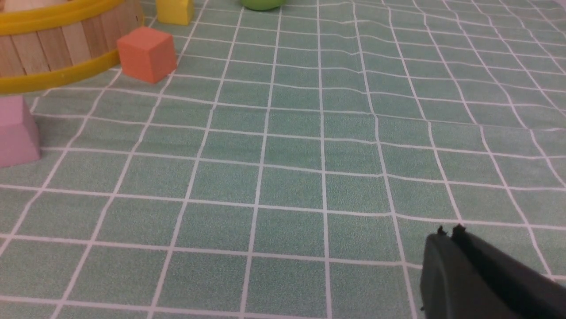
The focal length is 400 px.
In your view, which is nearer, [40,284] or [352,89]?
[40,284]

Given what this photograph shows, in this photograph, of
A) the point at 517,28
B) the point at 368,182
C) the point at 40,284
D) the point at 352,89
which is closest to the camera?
the point at 40,284

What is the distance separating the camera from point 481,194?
0.298m

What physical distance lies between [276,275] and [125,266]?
90mm

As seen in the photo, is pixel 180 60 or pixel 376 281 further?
pixel 180 60

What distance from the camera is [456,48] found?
18.44 inches

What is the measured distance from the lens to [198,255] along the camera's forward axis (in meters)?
0.246

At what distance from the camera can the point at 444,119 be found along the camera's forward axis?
0.364m

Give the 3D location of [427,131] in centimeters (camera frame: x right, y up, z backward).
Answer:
(11.8, 3.1, -35.0)

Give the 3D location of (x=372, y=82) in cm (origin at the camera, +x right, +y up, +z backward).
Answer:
(8.1, 8.4, -40.1)

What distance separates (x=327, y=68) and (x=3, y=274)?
0.321 m

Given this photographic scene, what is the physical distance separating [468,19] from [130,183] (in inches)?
18.34

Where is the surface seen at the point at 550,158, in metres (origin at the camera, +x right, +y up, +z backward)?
(0.213, 0.007, -0.332)

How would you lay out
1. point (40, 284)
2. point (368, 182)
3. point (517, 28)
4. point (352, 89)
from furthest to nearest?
point (517, 28)
point (352, 89)
point (368, 182)
point (40, 284)

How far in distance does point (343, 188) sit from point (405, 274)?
2.97 inches

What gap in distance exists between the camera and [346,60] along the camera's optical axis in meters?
0.430

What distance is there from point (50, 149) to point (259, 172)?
0.525 ft

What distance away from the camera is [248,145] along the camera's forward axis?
322 millimetres

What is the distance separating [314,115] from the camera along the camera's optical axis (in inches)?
13.99

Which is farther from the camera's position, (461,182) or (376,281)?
(461,182)

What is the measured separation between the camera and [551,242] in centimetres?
26.9

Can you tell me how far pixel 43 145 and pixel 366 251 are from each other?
0.254 meters

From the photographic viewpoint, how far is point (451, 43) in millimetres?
475
